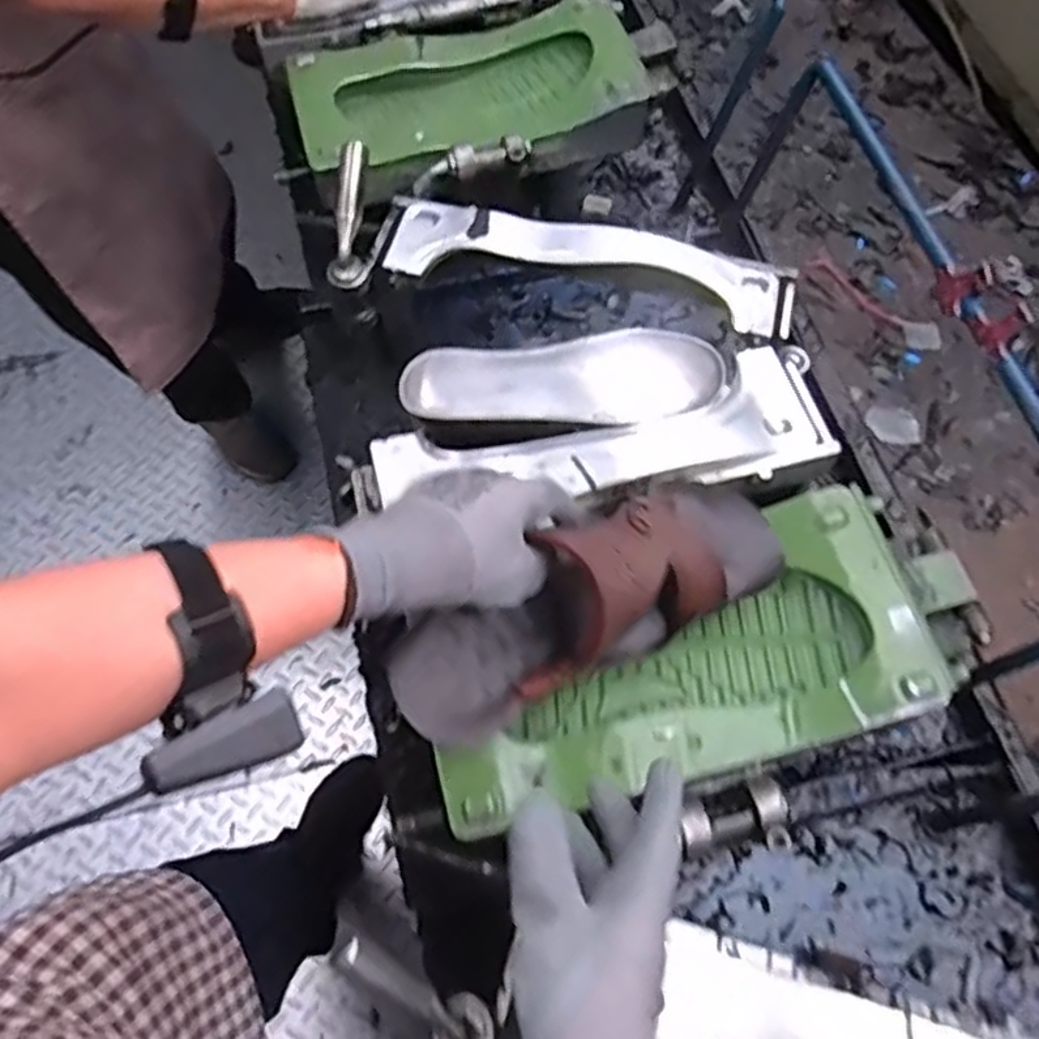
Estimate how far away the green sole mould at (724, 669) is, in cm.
57.6
